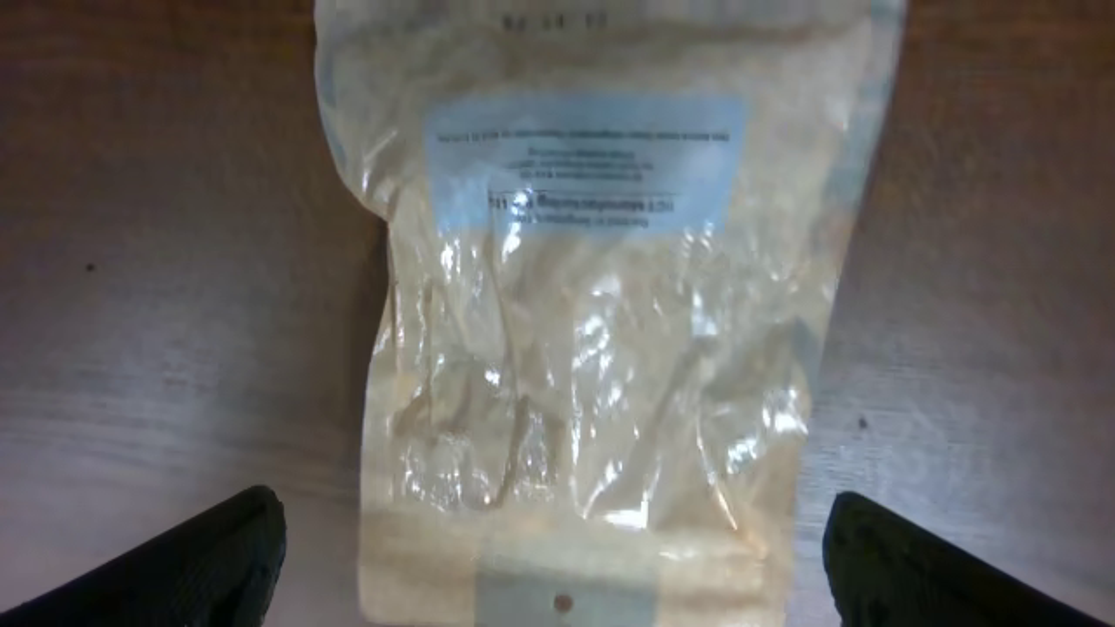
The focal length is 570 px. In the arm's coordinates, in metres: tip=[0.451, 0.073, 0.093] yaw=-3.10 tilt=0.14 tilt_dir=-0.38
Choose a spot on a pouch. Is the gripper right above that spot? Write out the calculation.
Pouch: pixel (591, 333)
Where the gripper would land: (592, 315)
Offset right in the picture ~ 0.000 m
Offset up in the picture ~ -0.006 m
Picture right, in the arm's axes = (cos(yaw), sin(yaw)) = (cos(-3.10), sin(-3.10)) = (-0.999, -0.042)
Picture up, in the arm's axes = (-sin(yaw), cos(yaw)) = (0.042, -0.999)
Move = offset right * picture right + offset up * picture up = 0.000 * (-0.999, -0.042) + (-0.006) * (0.042, -0.999) = (0.000, 0.006) m
New position = tip + move = (0.451, 0.073) + (0.000, 0.006) = (0.451, 0.079) m
Length of the move = sqrt(0.000**2 + 0.006**2) = 0.006 m
Lined up (within 0.02 m)? 0.006 < 0.02, so yes
